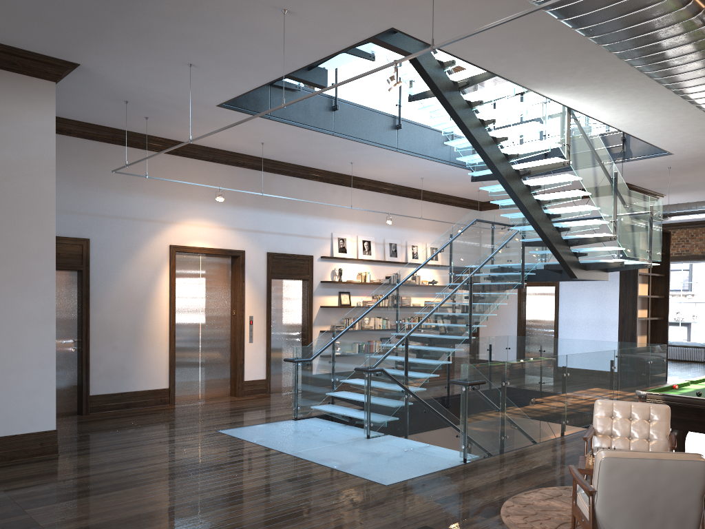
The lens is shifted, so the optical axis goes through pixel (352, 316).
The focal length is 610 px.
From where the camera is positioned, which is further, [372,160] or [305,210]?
[305,210]

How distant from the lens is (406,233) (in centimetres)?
1414

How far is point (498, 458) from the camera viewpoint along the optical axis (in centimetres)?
703

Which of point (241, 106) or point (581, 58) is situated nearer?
point (581, 58)

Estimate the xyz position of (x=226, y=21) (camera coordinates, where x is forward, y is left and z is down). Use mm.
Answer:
(5715, 1176, -2766)

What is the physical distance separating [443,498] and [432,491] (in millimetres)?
211

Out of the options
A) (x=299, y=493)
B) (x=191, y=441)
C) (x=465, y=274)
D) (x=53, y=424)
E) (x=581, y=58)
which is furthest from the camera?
(x=465, y=274)

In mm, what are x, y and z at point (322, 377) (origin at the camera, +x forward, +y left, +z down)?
(9457, 464, 946)

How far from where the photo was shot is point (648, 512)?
3.90 metres

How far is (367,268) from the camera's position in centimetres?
1332

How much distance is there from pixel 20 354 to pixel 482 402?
16.9 feet

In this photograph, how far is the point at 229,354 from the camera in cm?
1137

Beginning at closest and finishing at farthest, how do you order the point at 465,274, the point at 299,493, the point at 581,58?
the point at 299,493
the point at 581,58
the point at 465,274

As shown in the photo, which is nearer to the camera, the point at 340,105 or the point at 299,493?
the point at 299,493

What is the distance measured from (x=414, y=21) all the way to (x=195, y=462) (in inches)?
198

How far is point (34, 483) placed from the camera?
589 centimetres

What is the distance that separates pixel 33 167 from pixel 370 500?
507 cm

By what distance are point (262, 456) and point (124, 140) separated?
5688 mm

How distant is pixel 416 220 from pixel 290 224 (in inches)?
145

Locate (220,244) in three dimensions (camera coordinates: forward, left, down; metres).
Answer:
(10.86, 2.35, -1.28)

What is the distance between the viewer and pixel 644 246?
10.1 metres

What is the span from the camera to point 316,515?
5.09 metres

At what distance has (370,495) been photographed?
5632mm
